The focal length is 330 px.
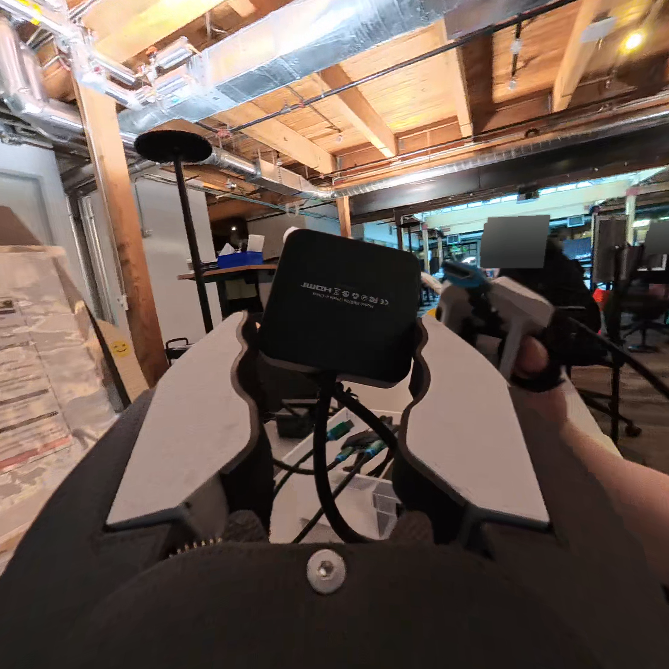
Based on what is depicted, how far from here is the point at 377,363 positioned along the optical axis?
0.13m

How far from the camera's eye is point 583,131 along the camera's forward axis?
4.68 m

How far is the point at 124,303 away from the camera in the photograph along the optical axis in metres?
2.80

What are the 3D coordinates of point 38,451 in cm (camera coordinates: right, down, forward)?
(-30.7, 12.1, 34.6)

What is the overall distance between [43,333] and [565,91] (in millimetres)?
5881

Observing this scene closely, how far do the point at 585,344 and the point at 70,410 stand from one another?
208.4 cm

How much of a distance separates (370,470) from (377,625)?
0.55 metres

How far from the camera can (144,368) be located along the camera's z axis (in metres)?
2.92

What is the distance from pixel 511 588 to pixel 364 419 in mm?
99

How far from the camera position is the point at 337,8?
6.725 ft

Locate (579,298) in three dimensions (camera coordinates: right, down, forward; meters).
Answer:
(1.432, -0.209, 1.942)

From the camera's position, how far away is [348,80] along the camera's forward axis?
158.64 inches

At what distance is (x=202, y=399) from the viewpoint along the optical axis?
8.6 cm

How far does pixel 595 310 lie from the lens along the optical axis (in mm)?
1922

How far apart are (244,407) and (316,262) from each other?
2.69 inches

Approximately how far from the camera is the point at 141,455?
0.07 metres

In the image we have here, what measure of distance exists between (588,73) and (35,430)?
22.137 feet

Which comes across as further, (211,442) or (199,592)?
(211,442)

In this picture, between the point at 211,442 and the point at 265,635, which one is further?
the point at 211,442

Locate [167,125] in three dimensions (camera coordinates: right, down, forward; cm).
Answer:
(-208.5, -260.3, 421.0)
